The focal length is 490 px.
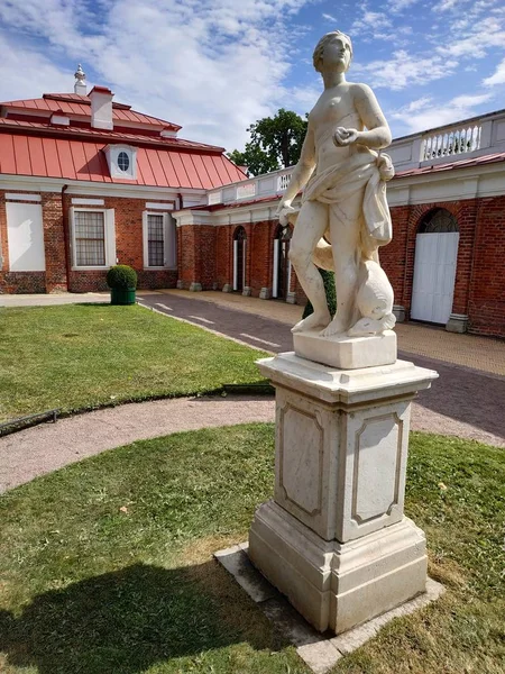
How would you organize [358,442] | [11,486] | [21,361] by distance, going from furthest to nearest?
[21,361], [11,486], [358,442]

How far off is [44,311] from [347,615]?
45.8 ft

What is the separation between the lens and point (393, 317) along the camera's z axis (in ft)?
9.18

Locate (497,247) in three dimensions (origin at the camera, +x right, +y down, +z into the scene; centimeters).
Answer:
(544, -198, 1080)

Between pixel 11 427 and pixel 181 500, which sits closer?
pixel 181 500

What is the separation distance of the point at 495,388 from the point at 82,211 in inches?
743

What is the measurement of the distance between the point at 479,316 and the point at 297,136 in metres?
30.4

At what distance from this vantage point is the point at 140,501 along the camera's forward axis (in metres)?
3.92

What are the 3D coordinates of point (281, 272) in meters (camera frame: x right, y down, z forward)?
(1.11, -2.49, 18.81)

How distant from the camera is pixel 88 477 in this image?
433 centimetres

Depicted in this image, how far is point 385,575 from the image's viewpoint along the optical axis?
2736 millimetres

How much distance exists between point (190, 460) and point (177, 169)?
2161 cm

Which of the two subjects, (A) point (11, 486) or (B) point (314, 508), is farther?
(A) point (11, 486)

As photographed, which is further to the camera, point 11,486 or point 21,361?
point 21,361

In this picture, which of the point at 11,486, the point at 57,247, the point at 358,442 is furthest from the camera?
the point at 57,247

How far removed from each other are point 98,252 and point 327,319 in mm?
20606

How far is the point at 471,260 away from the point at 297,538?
402 inches

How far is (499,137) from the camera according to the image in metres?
11.0

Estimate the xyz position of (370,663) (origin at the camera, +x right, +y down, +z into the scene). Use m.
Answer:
(0.58, 1.60, 2.39)

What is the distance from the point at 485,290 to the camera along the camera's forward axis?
11117 millimetres

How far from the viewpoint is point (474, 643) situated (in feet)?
8.25

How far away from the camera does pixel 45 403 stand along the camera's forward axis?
20.5 feet

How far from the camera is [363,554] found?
106 inches
